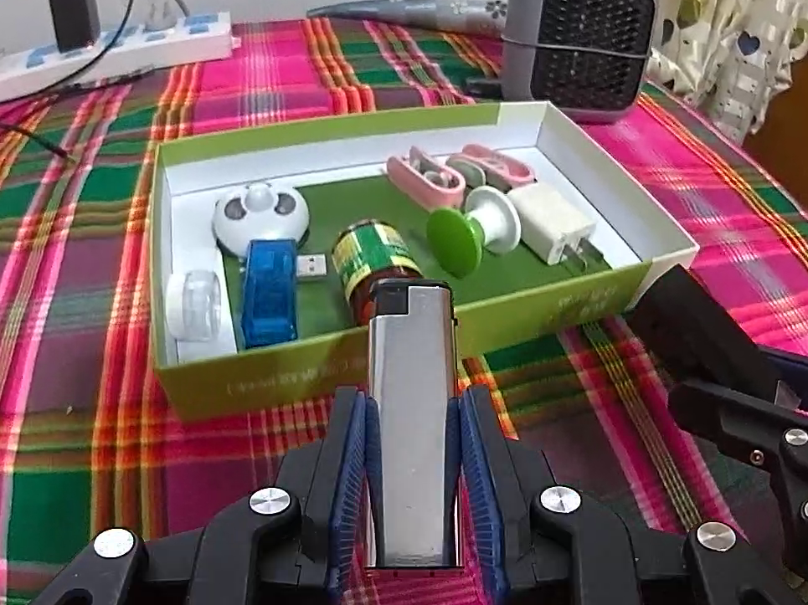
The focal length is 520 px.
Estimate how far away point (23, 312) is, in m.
0.197
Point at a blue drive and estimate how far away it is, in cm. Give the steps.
Pixel: (270, 292)
Edge pixels: (242, 294), (296, 294)
Apparent size = 296 − 242 = 54 px
Actual size ≈ 2.2 cm
Depth = focal length × actual size ÷ apparent size = 520 × 2.2 ÷ 54 = 21.2 cm
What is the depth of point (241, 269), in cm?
22.8
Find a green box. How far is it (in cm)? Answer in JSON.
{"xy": [307, 368], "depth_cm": 17.1}
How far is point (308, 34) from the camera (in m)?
0.472
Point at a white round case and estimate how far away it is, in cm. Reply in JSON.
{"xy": [260, 213], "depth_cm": 22.9}
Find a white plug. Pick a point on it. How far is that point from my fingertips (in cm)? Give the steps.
Where the fingertips would meet: at (405, 403), depth ≈ 13.1 cm
White plug: at (556, 223), depth ≈ 24.4 cm
Forward = object depth − fingertip depth = 24.4 − 13.1 = 11.3 cm
Right of the fingertips ≈ 7.3 cm
Down from the fingertips ≈ -5.7 cm
Distance = √(forward² + right² + down²) = √(11.3² + 7.3² + (-5.7)²) = 14.6 cm
